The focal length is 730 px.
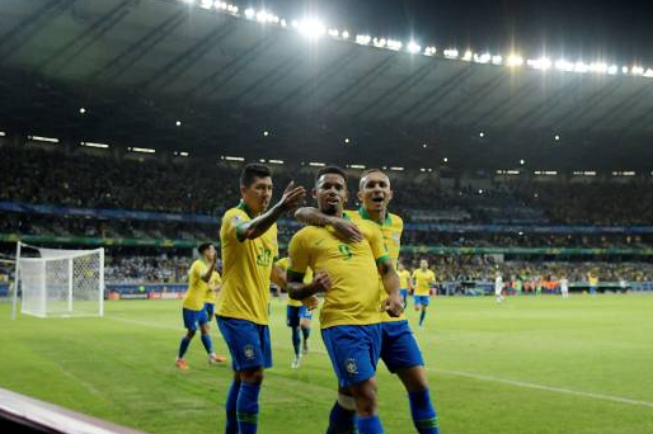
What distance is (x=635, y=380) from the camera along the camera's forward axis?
11533mm

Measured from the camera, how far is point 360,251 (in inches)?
228

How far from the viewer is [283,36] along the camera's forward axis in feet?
158

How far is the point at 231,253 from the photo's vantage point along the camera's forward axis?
21.5 feet

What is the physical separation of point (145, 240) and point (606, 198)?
4868 centimetres

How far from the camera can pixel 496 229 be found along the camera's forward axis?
71.8m

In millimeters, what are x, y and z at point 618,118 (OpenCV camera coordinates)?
(26680, -9021, 65283)

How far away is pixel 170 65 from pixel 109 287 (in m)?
15.1

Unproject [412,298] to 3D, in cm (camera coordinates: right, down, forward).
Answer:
(483, 461, 4065)

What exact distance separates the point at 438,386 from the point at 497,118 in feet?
184

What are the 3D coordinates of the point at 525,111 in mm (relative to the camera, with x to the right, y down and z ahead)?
(17532, -9361, 63310)

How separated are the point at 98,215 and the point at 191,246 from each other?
8135 mm

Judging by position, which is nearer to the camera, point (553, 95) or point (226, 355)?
point (226, 355)

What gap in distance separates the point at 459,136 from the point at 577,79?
41.6ft

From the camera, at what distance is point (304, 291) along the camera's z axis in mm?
5677

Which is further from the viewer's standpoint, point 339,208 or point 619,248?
point 619,248

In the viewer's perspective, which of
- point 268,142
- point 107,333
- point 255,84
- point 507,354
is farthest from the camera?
point 268,142

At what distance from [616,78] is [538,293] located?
758 inches

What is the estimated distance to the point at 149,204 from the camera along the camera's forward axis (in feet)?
197

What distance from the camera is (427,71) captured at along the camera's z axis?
2202 inches

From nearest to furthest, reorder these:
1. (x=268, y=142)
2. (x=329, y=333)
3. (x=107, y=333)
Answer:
(x=329, y=333), (x=107, y=333), (x=268, y=142)

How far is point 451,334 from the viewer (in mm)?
20931

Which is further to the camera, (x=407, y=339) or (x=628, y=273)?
(x=628, y=273)
